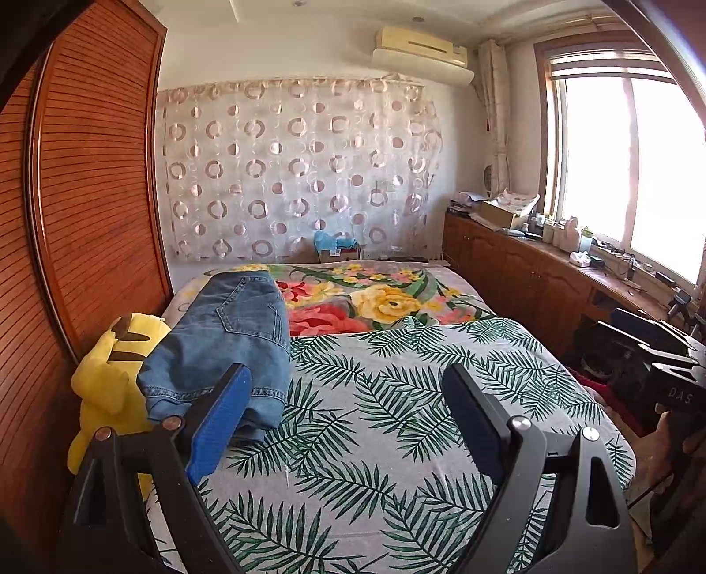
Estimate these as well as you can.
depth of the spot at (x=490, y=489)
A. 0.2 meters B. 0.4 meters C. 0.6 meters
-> A. 0.2 meters
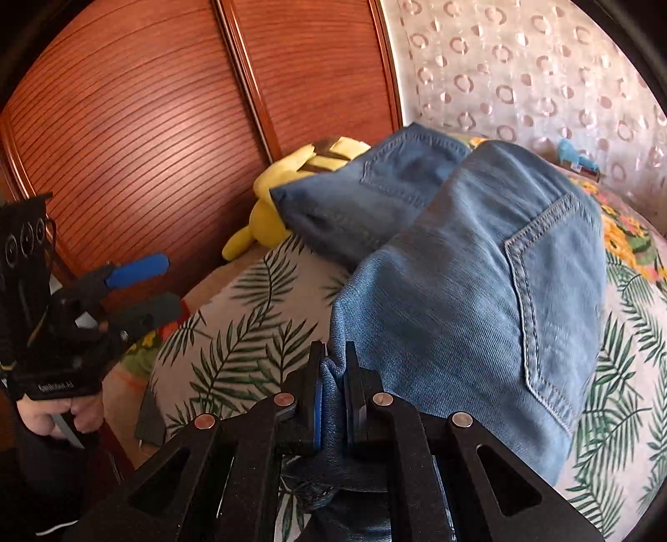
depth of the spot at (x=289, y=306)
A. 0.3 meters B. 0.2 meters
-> A. 0.3 meters
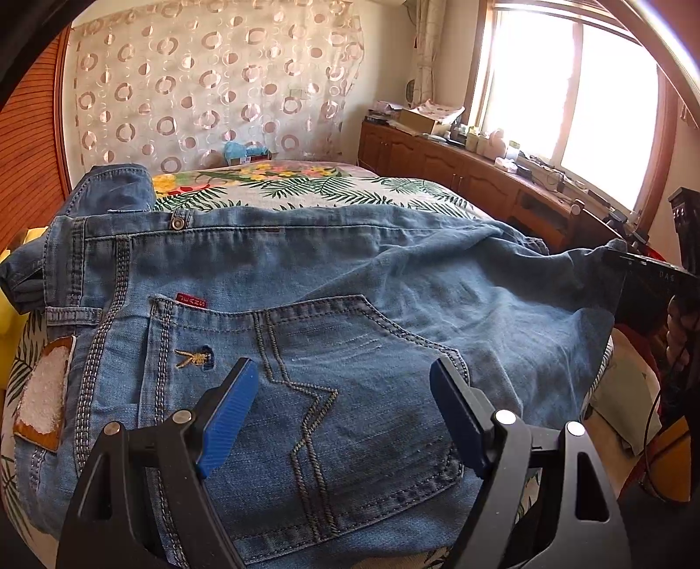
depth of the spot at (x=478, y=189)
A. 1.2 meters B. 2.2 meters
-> A. 1.2 meters
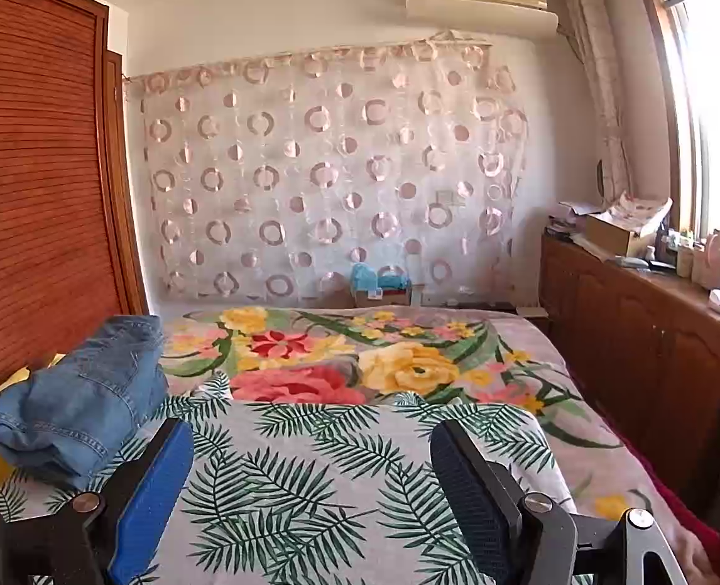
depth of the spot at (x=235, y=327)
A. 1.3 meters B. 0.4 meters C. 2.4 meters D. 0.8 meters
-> A. 1.3 meters
